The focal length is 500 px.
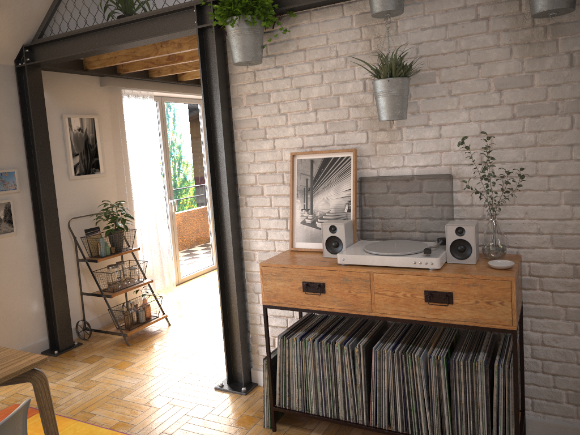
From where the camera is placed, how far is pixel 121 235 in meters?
4.50

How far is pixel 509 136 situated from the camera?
247 cm

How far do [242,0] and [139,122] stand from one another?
280 cm

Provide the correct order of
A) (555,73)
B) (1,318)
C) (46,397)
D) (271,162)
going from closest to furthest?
(46,397), (555,73), (271,162), (1,318)

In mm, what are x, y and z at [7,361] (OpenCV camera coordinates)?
(-1202, 702, 2136)

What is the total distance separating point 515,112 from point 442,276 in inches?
35.1

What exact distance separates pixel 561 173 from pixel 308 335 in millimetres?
1498

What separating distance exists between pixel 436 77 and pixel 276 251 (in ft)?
4.63

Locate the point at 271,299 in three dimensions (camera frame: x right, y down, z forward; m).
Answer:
(-0.10, 0.55, 2.70)

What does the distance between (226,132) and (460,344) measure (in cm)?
182

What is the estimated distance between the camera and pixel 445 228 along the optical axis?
2403 millimetres

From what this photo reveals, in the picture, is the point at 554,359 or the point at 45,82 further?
the point at 45,82

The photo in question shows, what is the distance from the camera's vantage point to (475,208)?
102 inches

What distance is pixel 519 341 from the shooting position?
2517mm

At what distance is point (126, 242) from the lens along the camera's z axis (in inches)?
189

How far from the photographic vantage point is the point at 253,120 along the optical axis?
10.3ft

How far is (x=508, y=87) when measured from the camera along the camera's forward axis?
8.04 ft

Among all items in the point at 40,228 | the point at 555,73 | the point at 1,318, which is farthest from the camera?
the point at 40,228

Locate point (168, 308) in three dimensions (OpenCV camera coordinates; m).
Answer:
(-1.25, 1.16, 5.16)

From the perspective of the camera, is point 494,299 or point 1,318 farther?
point 1,318

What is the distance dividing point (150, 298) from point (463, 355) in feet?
12.1

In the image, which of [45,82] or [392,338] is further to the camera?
[45,82]

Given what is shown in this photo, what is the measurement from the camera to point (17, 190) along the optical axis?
158 inches
